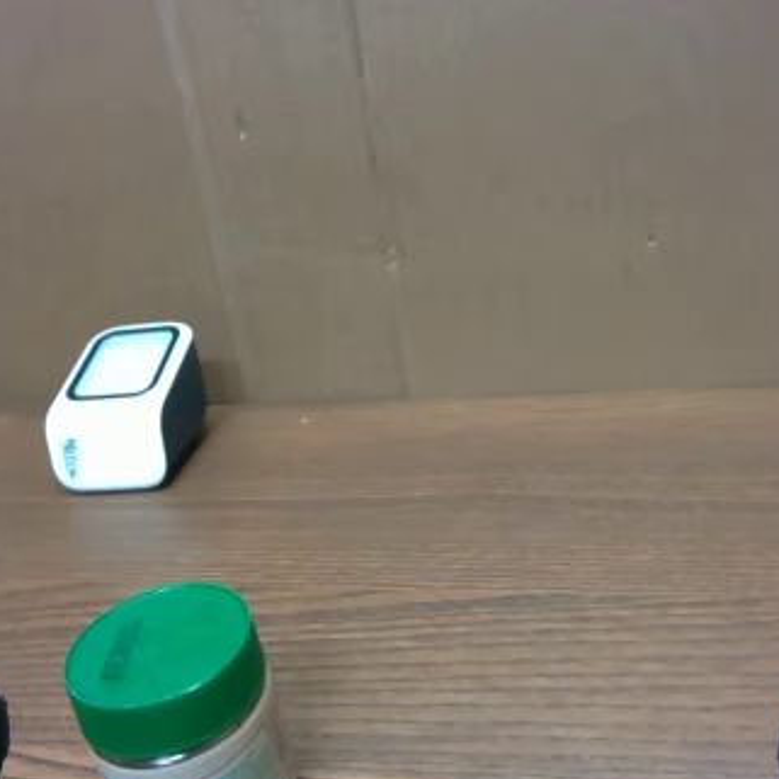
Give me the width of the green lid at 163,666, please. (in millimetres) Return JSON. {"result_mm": 62}
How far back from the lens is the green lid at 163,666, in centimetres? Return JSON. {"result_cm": 26.3}
